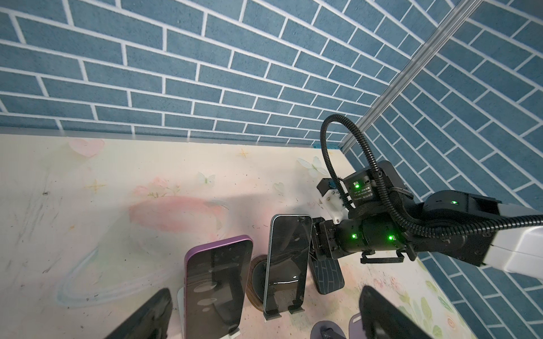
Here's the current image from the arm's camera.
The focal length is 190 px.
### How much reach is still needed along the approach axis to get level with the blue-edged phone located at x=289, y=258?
0.147 metres

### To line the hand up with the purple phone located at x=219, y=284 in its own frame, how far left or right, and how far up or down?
left 0.049 metres; down 0.097 metres

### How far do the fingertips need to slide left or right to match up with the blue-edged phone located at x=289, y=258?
right 0.037 metres

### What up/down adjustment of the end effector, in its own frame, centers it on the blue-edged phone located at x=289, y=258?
down 0.141 metres

